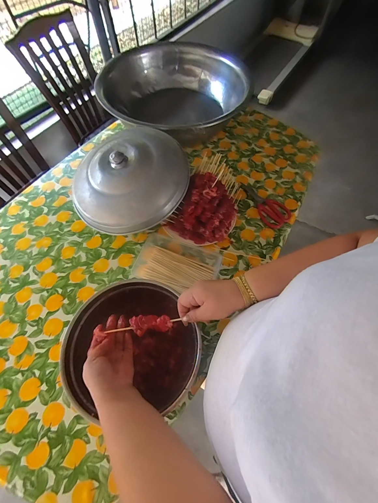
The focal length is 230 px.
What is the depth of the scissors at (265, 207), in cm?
81.1
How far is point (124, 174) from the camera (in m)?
0.619
